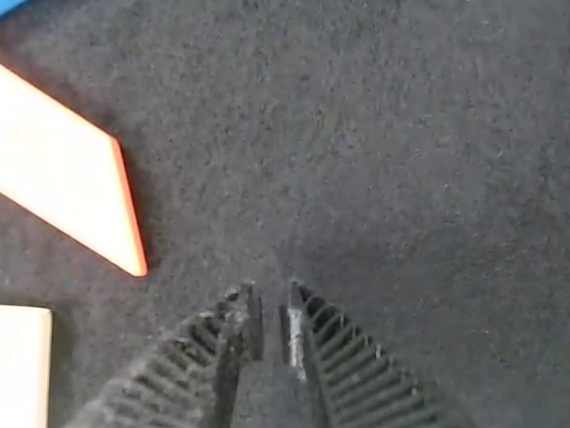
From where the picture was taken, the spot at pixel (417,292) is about 15.0 cm away.
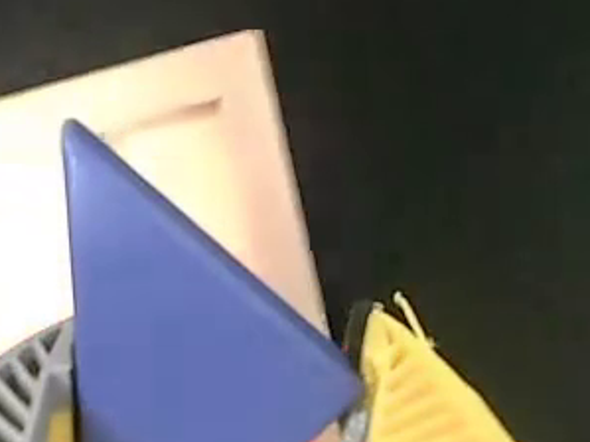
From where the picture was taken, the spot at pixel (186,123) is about 17.6 cm away.
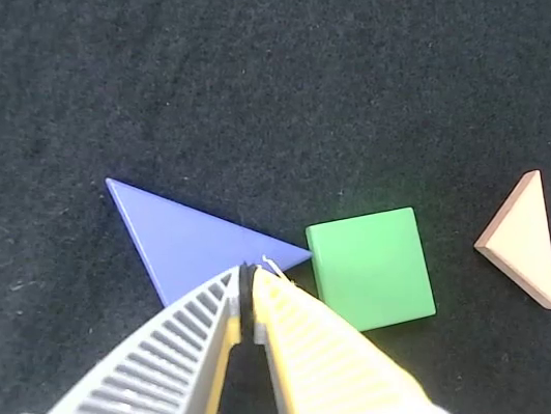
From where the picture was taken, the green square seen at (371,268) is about 14.7 cm away.
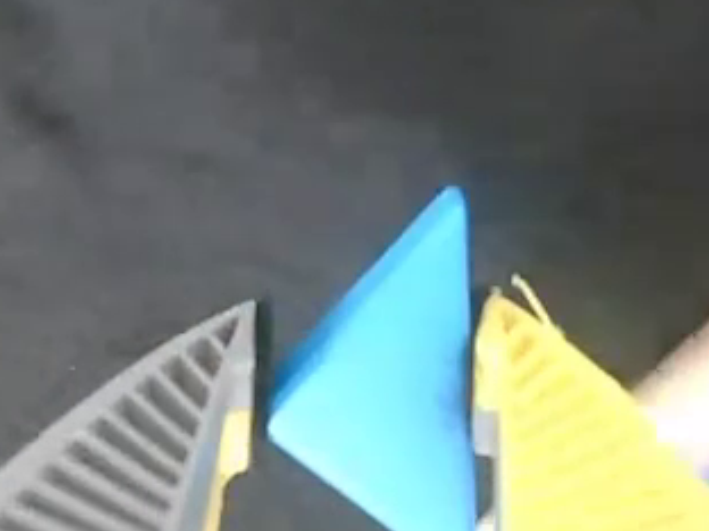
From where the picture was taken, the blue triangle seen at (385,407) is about 13.0 cm away.
